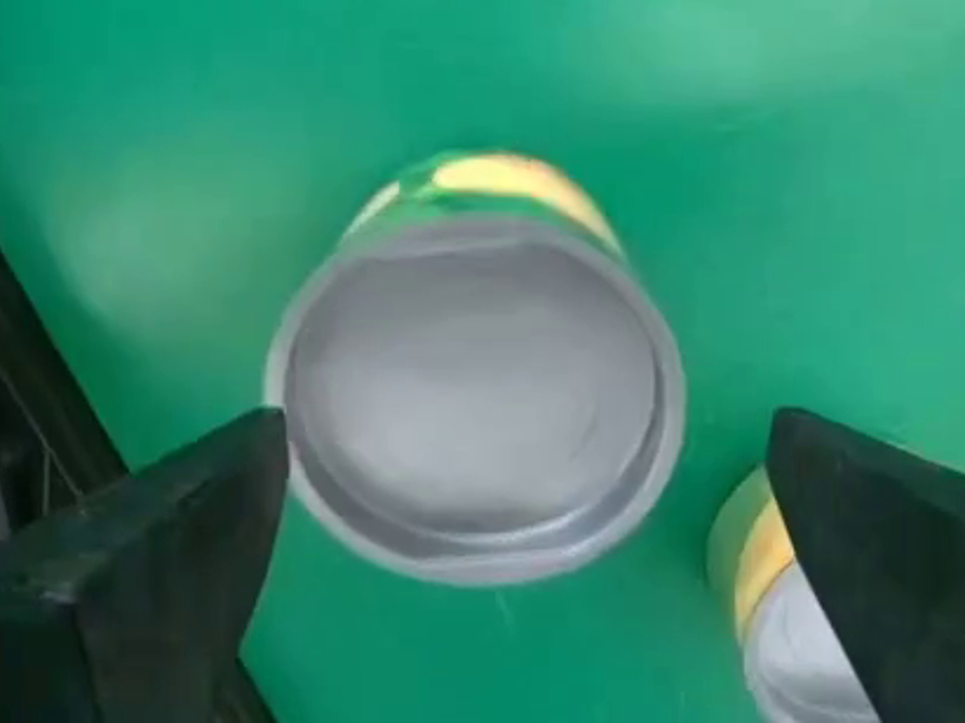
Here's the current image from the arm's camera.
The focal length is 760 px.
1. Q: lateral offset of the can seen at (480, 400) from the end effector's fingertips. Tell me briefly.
Probably 0.7 cm to the left.
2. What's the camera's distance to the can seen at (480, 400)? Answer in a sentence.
The can seen at (480, 400) sits about 12.5 cm away.
